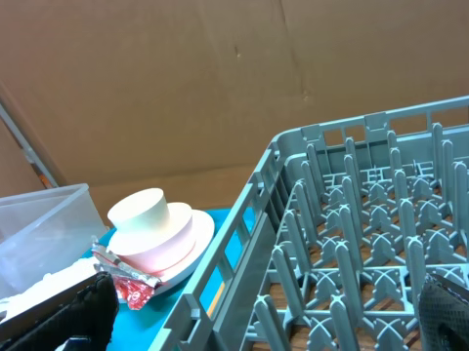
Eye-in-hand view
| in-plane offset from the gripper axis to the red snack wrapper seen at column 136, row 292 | 145 mm left and 192 mm down |
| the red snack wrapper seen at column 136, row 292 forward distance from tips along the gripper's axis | 189 mm |
